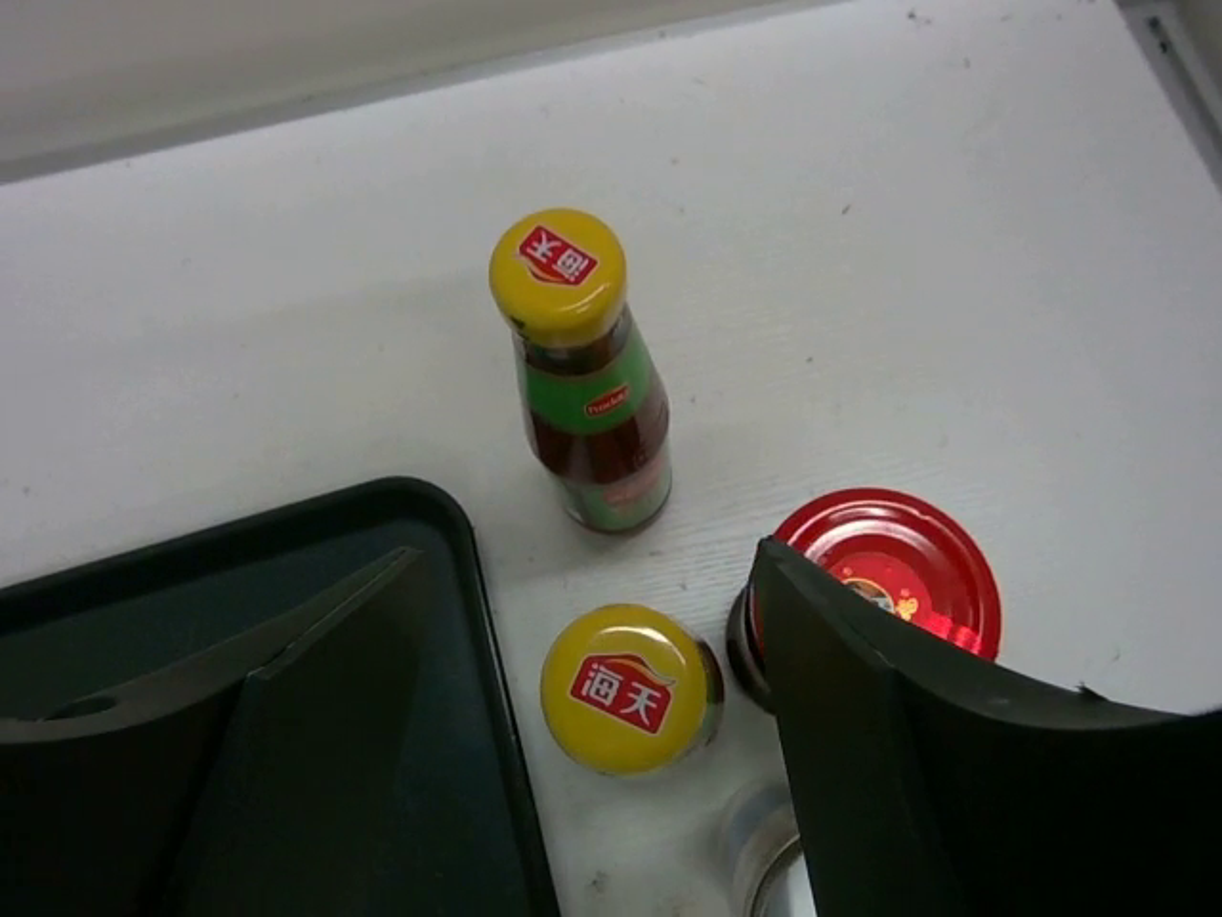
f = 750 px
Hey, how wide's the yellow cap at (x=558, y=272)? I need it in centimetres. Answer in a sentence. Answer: The width of the yellow cap at (x=558, y=272) is 3 cm.
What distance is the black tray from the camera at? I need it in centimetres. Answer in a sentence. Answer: From where the picture was taken, the black tray is about 35 cm away.
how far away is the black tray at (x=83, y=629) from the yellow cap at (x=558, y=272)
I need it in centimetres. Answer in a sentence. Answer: Measured in 3D, the distance from the yellow cap at (x=558, y=272) to the black tray at (x=83, y=629) is 32 cm.
